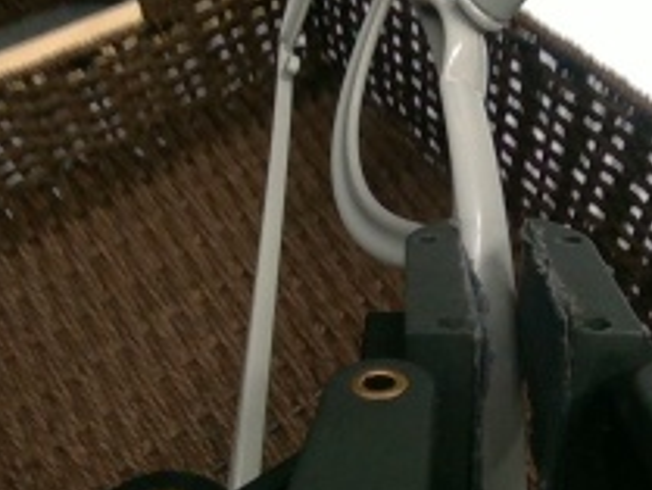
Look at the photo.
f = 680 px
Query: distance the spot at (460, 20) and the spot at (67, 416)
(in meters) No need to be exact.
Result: Approximately 0.24 meters.
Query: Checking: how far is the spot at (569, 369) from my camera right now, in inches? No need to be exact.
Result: Approximately 3 inches.
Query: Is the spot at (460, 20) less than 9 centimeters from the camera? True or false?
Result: False.
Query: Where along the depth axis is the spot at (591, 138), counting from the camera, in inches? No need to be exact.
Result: Approximately 10 inches.
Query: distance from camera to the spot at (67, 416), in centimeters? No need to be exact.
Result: Approximately 30 centimeters.
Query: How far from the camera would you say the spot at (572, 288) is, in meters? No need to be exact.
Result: Approximately 0.08 meters.
